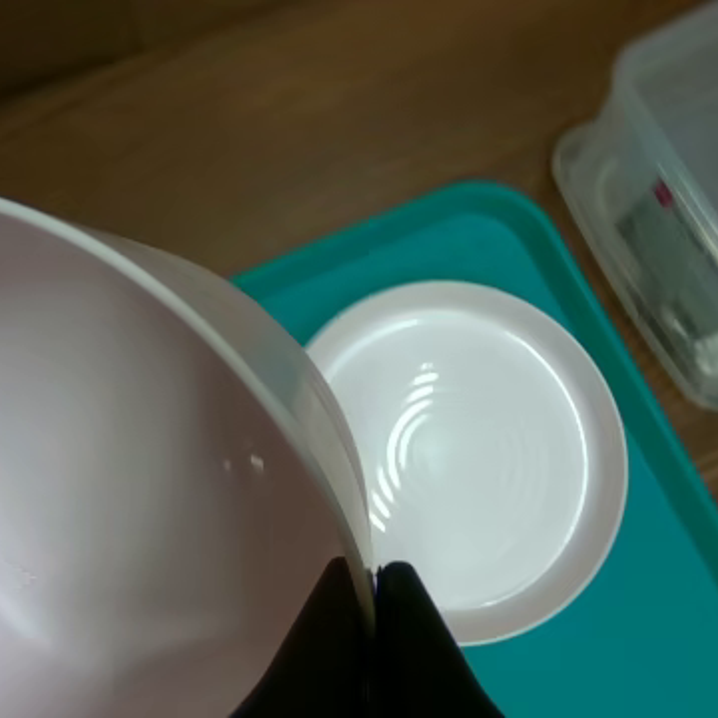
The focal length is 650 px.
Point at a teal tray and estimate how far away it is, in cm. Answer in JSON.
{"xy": [669, 645], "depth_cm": 33.9}
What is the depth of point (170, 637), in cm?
13.4
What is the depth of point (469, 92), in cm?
41.1
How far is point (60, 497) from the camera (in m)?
0.131
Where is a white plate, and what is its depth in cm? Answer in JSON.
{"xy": [463, 379], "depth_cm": 35.5}
